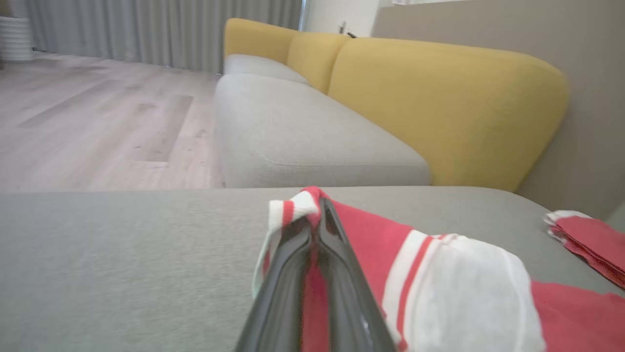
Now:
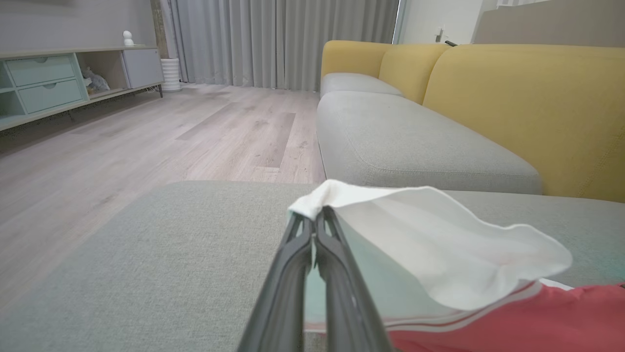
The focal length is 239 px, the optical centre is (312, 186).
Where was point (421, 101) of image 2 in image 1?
[326, 91]
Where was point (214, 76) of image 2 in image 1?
[84, 46]
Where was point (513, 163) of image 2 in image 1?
[407, 154]
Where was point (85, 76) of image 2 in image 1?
out of view
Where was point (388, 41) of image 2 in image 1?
[296, 28]
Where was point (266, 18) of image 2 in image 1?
out of view
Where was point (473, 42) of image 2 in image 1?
[372, 35]
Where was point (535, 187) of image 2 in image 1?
[425, 176]
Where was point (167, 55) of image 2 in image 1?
[9, 12]
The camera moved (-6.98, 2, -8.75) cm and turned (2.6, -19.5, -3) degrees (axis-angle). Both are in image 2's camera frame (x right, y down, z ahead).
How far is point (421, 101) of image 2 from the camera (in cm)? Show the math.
Match in image 1: (326, 91)
Lens distortion: small
Corrected for the turn = (326, 91) rotated by (-2.6, 19.5, 3) degrees = (417, 99)
Shift in x = 417 - 421 = -4 px, too small to triangulate
Depth by eye: about 159.0 cm
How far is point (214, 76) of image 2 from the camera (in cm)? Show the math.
Match in image 1: (84, 46)
Lens distortion: too large to triangulate
Depth by eye: about 344.4 cm
